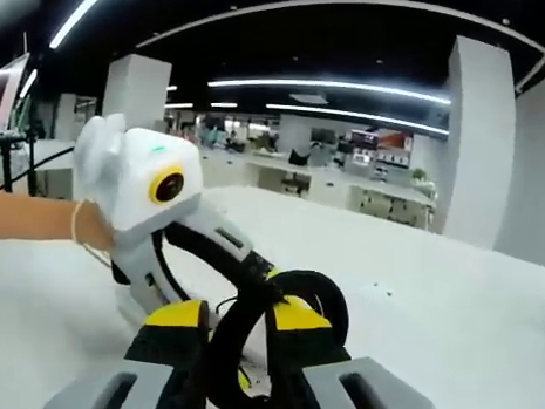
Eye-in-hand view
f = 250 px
The spot at <341, 186> is how far from the spot at <259, 165>, in feet? Use a full sentence.
A straight line from the spot at <259, 165> to the spot at <341, 186> would be 3.2 feet long.

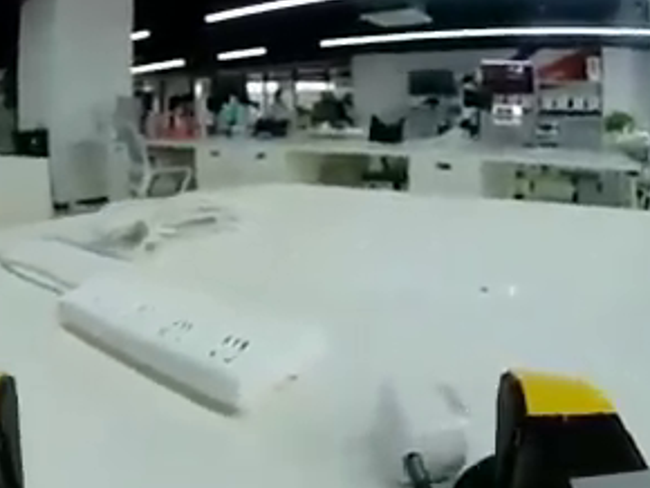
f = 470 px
The spot at <496, 101> is how far from the spot at <364, 27>, in feet? Use a full sentence.
A straight line from the spot at <364, 27> to the spot at <496, 101> would be 5.5 feet long.

